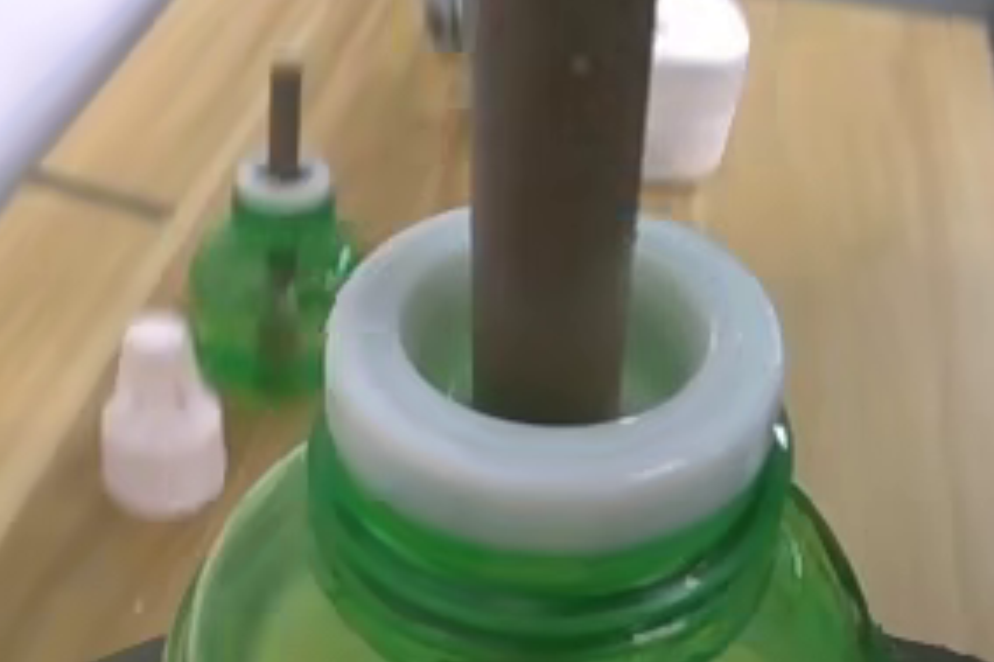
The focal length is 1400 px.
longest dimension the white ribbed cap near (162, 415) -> About 45 mm.
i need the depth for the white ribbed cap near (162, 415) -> About 285 mm.
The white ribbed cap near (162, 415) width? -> About 24 mm.
